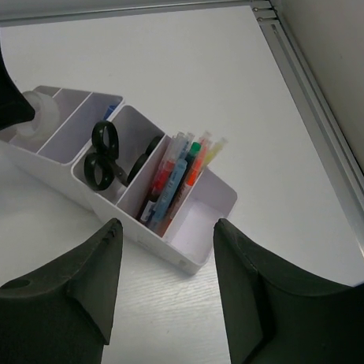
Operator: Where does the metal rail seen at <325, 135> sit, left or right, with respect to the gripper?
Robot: right
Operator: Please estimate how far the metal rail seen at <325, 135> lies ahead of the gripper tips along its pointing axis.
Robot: 28.9 cm
